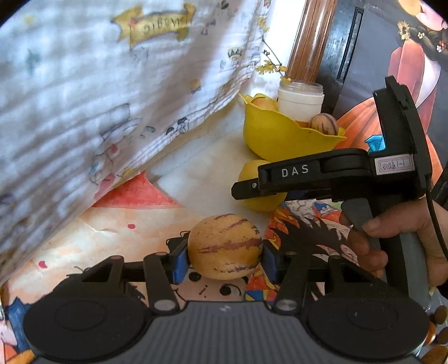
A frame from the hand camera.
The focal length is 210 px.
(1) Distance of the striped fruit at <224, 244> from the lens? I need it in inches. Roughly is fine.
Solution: 5 in
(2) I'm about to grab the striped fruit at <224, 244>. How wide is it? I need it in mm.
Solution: 46 mm
